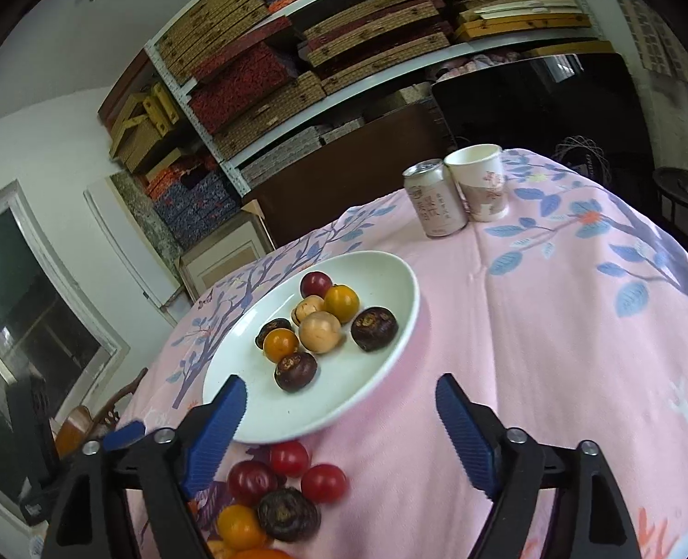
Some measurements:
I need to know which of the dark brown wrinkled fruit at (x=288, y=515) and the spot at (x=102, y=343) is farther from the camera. The spot at (x=102, y=343).
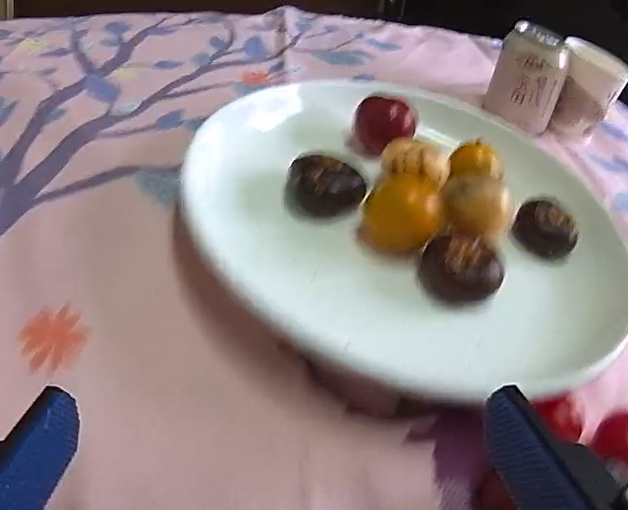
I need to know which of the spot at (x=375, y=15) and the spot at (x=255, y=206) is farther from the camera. The spot at (x=375, y=15).
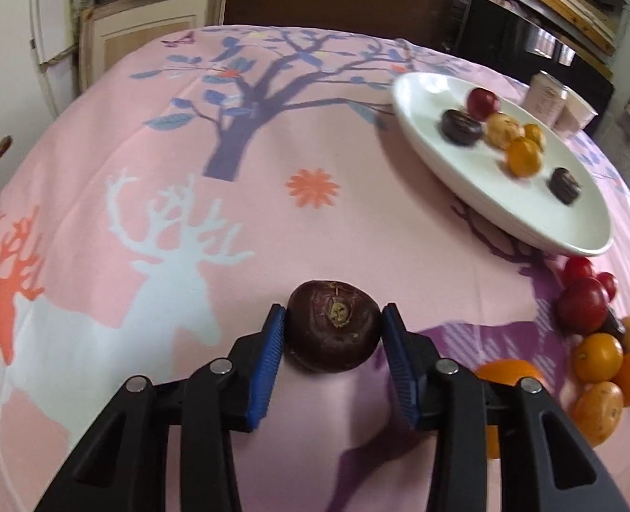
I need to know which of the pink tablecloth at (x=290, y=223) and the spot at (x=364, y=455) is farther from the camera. The pink tablecloth at (x=290, y=223).
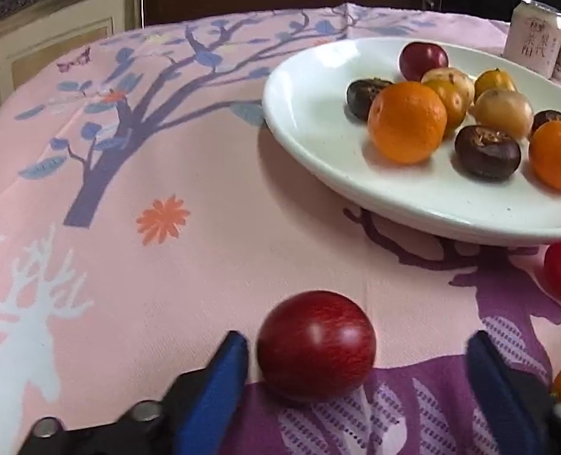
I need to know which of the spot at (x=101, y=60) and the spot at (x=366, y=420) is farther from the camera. The spot at (x=101, y=60).
